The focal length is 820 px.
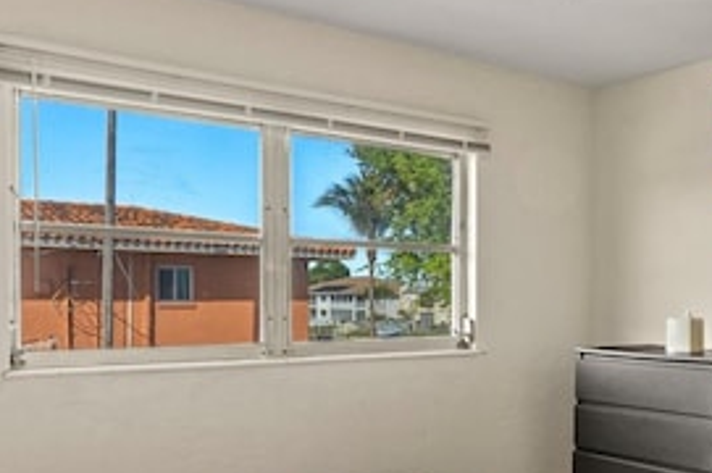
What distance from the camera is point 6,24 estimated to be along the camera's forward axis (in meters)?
2.89

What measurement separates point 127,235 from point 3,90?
0.59m

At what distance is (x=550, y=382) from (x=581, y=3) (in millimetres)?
1809

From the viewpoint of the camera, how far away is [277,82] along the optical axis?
3316 mm

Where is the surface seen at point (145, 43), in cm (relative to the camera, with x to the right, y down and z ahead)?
(-70, -66, 310)

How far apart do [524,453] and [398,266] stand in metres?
1.09

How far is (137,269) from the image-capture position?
3.14 meters

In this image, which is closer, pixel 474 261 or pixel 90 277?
pixel 90 277

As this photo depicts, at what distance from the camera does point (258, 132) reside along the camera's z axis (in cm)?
337

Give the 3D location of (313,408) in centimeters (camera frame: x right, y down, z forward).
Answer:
(-15, 69, 328)

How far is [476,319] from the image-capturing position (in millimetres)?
3717

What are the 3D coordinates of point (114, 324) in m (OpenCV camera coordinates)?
(-0.83, 0.32, 3.07)

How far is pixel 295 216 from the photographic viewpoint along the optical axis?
135 inches

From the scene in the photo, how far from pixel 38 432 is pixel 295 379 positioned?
2.96ft

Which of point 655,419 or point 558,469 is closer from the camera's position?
point 655,419

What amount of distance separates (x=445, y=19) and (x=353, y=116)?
0.54 m

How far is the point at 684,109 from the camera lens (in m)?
3.67

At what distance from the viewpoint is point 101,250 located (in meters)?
3.08

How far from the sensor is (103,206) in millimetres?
3097

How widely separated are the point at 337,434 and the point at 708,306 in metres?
1.73

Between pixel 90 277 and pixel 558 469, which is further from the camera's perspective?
pixel 558 469
